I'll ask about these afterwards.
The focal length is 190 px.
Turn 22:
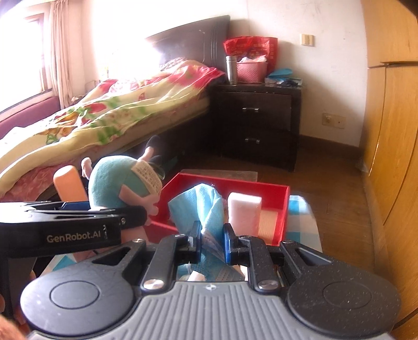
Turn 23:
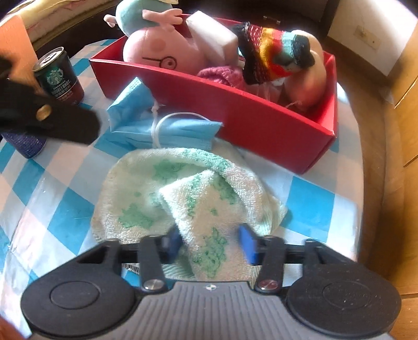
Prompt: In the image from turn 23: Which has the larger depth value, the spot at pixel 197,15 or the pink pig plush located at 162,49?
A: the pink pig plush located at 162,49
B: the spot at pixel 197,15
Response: A

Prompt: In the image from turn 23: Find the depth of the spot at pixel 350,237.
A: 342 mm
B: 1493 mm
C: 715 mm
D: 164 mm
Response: D

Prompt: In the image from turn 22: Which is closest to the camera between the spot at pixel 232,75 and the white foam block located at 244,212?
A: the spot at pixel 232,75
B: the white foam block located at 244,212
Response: B

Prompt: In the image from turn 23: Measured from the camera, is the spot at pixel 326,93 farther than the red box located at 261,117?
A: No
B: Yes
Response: B

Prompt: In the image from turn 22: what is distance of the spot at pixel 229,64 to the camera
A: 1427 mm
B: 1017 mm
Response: B

